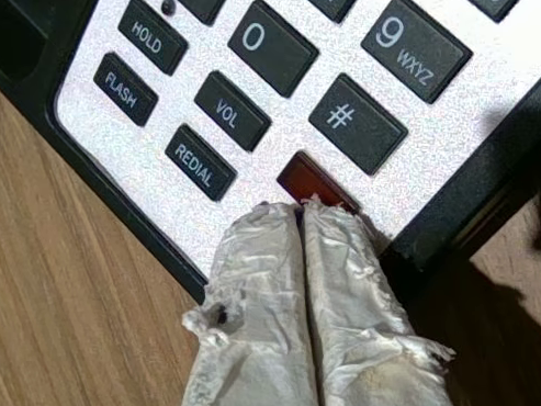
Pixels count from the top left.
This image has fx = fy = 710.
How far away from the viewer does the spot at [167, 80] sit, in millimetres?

139 millimetres

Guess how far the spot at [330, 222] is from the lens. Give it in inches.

4.6 inches

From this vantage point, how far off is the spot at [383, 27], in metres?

0.114 metres

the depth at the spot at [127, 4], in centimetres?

14.1 centimetres

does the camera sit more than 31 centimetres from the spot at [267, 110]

no

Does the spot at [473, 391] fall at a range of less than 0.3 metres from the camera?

yes

